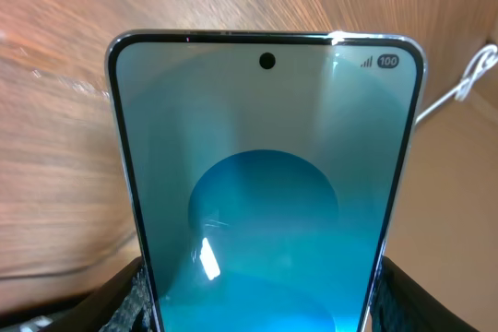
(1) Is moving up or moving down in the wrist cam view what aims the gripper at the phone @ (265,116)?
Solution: It has to go up to point at the phone.
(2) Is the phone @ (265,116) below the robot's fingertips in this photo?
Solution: No.
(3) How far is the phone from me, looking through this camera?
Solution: Roughly 0.067 metres.
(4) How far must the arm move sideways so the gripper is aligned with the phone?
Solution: Looks like 0.001 metres to the right.
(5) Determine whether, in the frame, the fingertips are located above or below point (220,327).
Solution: In the frame, the fingertips are above point (220,327).
